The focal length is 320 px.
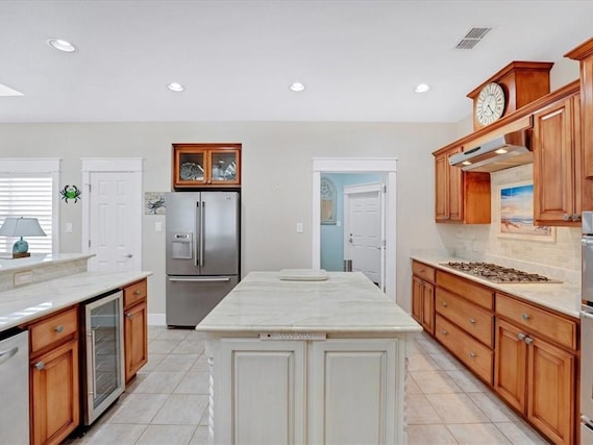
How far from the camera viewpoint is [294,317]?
1.56m

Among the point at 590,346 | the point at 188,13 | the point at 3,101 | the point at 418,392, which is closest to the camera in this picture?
the point at 590,346

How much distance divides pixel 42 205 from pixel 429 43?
4828 mm

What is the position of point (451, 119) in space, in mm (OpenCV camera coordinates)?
(1942, -1287, 3950)

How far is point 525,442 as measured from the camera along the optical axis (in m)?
1.90

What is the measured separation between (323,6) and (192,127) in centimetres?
263

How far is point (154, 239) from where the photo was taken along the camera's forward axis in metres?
4.14

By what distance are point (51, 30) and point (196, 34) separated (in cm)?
99

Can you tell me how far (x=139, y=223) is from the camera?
4.15 meters

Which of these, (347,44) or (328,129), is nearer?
(347,44)

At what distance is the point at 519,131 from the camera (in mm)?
2284

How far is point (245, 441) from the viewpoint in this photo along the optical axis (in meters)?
1.47

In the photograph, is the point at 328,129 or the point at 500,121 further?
the point at 328,129

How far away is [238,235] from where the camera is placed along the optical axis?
12.9ft

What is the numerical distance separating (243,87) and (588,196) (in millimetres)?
2821

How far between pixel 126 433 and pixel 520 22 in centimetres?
366

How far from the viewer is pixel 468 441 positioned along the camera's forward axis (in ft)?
6.30

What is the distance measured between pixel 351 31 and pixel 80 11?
177 cm

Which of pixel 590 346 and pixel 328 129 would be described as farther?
pixel 328 129

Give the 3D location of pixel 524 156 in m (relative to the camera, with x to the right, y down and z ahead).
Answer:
(1.86, -0.53, 2.56)

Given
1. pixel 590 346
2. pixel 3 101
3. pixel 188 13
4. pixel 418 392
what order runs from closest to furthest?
pixel 590 346
pixel 188 13
pixel 418 392
pixel 3 101

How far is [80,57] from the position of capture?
2.65 m

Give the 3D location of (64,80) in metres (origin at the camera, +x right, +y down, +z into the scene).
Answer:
(-2.17, -1.33, 3.07)
